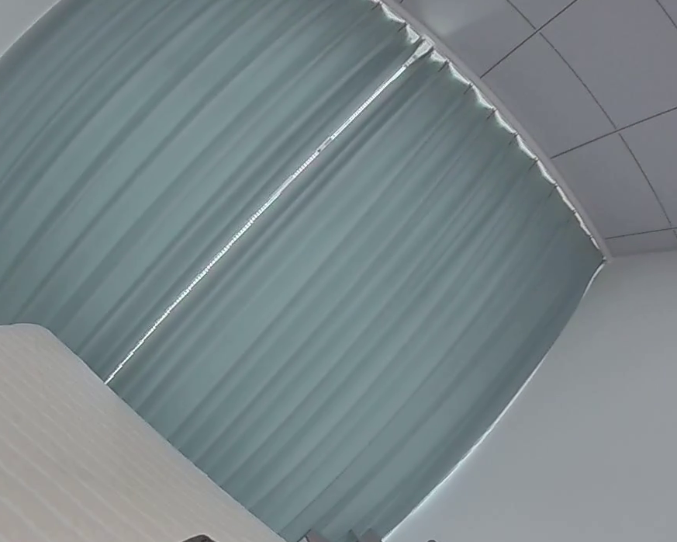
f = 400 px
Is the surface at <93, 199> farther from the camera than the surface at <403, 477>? no
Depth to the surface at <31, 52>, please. roughly 166 cm
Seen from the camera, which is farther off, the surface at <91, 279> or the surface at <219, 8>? the surface at <219, 8>
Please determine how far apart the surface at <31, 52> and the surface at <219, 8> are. roughly 101 cm
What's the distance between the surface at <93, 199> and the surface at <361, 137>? roughly 135 cm
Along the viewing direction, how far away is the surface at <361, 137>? roughly 214 cm
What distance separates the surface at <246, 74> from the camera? roughly 200 cm
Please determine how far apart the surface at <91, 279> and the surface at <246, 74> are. roughly 128 cm
